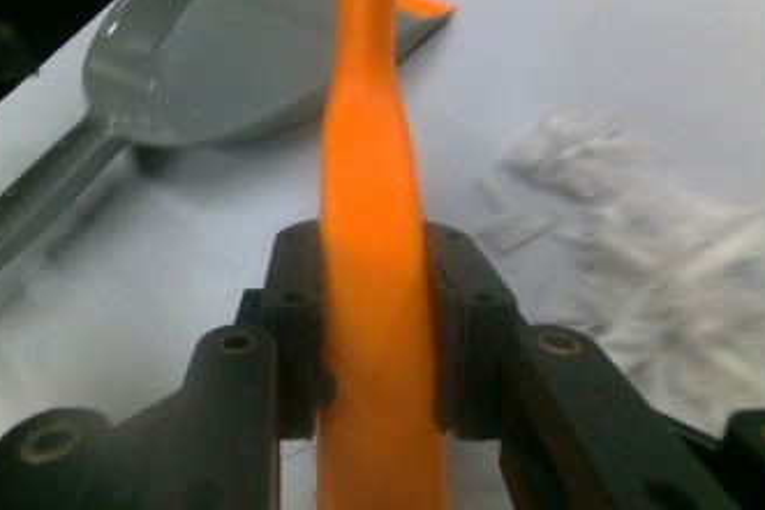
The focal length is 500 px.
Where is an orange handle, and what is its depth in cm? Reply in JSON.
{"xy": [382, 460], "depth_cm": 7.7}
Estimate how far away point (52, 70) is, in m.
0.350
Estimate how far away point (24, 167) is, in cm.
31.3
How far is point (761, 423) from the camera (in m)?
0.057
